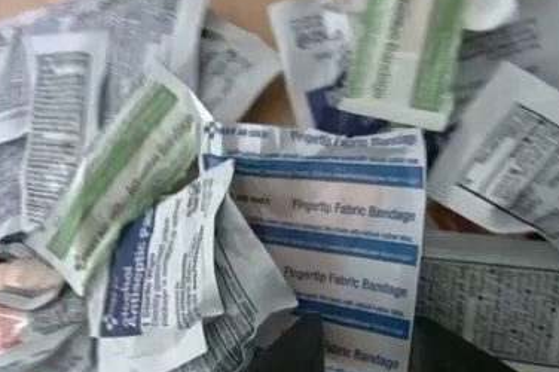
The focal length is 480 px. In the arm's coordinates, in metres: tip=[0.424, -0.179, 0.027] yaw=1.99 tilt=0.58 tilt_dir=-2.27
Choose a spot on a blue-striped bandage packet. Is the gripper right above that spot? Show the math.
Blue-striped bandage packet: pixel (350, 255)
Where the gripper would land: (367, 337)
Gap right in the picture ≈ 0.000 m
Gap up in the picture ≈ 0.017 m
Picture right, in the arm's axes = (cos(yaw), sin(yaw)) = (cos(1.99), sin(1.99)) = (-0.407, 0.913)
Picture up, in the arm's axes = (-sin(yaw), cos(yaw)) = (-0.913, -0.407)
Move = gap right × picture right + gap up × picture up = 0.000 × (-0.407, 0.913) + 0.017 × (-0.913, -0.407) = (-0.016, -0.007) m
Goal = tip + move = (0.424, -0.179) + (-0.016, -0.007) = (0.408, -0.186) m
Distance to move = √((-0.016)² + (-0.007)²) = 0.017 m
Lined up (within 0.02 m)? 0.017 < 0.02, so yes
